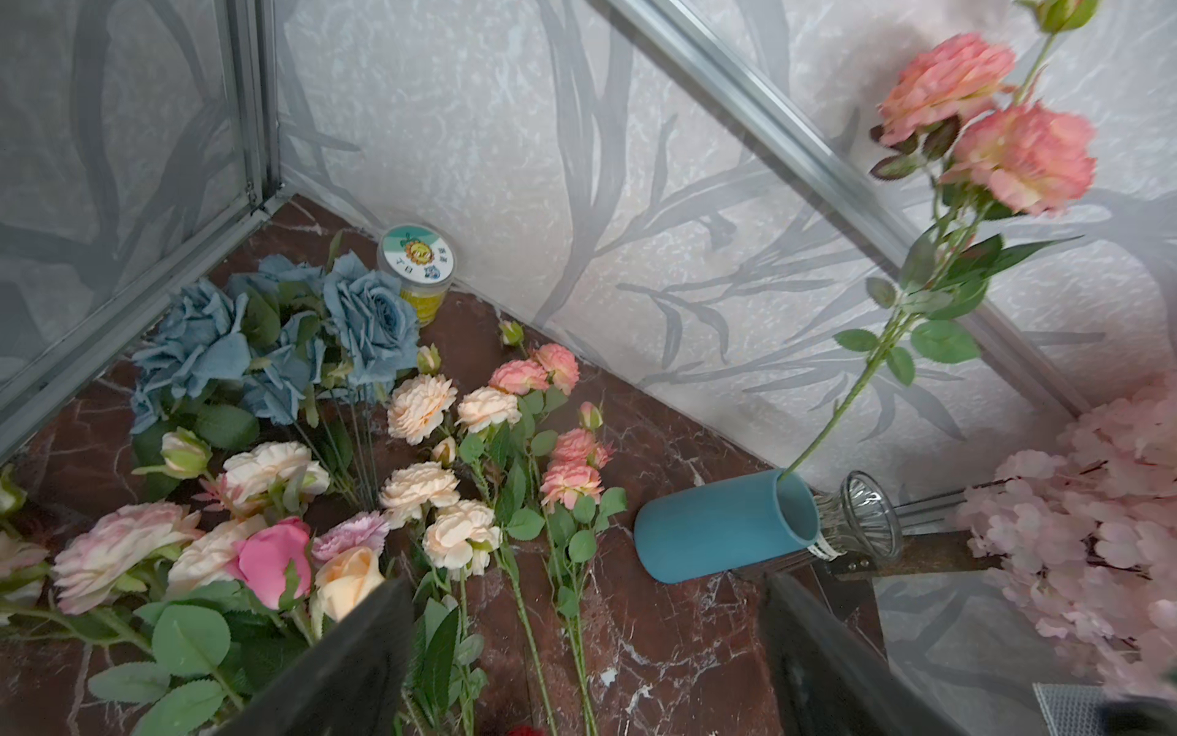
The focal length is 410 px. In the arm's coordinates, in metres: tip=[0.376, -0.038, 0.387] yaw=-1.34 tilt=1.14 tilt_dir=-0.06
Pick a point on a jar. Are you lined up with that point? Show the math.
Jar: at (417, 261)
Where the gripper would land if it went straight down: (360, 646)
Error right in the image ≈ -0.046 m (measured parallel to the ground, though from here the point appears right of the landing spot)
Error up in the image ≈ 0.337 m
Image right, in the arm's axes = (cos(yaw), sin(yaw)) = (cos(-1.34), sin(-1.34)) = (0.229, -0.973)
Image up, in the arm's axes = (-sin(yaw), cos(yaw)) = (0.973, 0.229)
Move = error right * image right + error up * image up = -0.046 * (0.229, -0.973) + 0.337 * (0.973, 0.229) = (0.317, 0.122) m
Goal = tip + move = (0.376, -0.038) + (0.317, 0.122) = (0.693, 0.084) m
Distance to move = sqrt(0.317^2 + 0.122^2) = 0.340 m
Lined up (within 0.02 m)? 0.340 >= 0.02, so no
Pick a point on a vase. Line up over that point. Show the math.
Vase: at (719, 535)
Where the gripper would land if it went straight down: (360, 646)
Error right in the image ≈ 0.307 m
Error up in the image ≈ 0.093 m
Image right, in the arm's axes = (cos(yaw), sin(yaw)) = (cos(-1.34), sin(-1.34)) = (0.229, -0.973)
Image up, in the arm's axes = (-sin(yaw), cos(yaw)) = (0.973, 0.229)
Move = error right * image right + error up * image up = 0.307 * (0.229, -0.973) + 0.093 * (0.973, 0.229) = (0.161, -0.277) m
Goal = tip + move = (0.376, -0.038) + (0.161, -0.277) = (0.537, -0.315) m
Distance to move = sqrt(0.161^2 + (-0.277)^2) = 0.320 m
Lined up before moving (within 0.02 m)? 0.320 >= 0.02, so no
